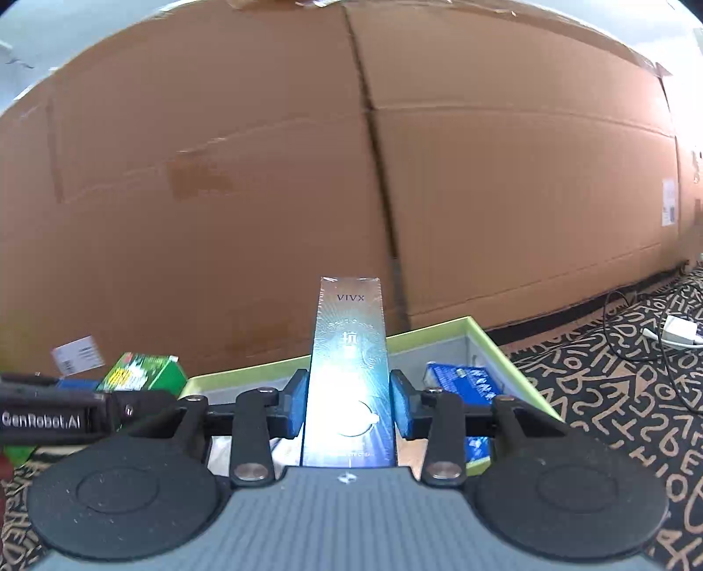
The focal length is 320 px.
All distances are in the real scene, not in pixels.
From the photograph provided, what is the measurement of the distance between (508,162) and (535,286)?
163 mm

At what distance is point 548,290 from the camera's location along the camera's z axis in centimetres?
38.2

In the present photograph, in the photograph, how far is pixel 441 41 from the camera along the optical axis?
0.264 m

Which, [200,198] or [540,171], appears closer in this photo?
[200,198]

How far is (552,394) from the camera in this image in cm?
28.5

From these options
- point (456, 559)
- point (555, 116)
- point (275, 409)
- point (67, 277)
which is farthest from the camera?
point (555, 116)

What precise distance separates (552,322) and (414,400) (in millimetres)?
403

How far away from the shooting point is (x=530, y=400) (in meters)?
0.185

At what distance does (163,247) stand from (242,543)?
311mm

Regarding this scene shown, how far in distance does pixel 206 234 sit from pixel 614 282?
59.5 cm

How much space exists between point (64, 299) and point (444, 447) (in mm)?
408

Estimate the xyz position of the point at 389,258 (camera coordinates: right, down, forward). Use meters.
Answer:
(0.047, -0.041, 0.340)

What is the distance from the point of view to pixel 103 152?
0.786 ft

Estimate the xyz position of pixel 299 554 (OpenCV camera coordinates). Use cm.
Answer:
(-0.7, 3.8, 3.7)

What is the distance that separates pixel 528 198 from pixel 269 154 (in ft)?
0.968

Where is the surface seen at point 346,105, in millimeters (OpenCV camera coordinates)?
(0, -186, 278)

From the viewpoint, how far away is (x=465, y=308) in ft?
1.198

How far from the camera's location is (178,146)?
25.8 cm

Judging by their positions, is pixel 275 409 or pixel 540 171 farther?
pixel 540 171

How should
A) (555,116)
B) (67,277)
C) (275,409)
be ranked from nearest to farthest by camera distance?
(275,409), (67,277), (555,116)

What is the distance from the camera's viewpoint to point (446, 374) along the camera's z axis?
0.802ft

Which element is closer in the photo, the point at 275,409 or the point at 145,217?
the point at 275,409

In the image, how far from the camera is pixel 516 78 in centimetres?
28.6
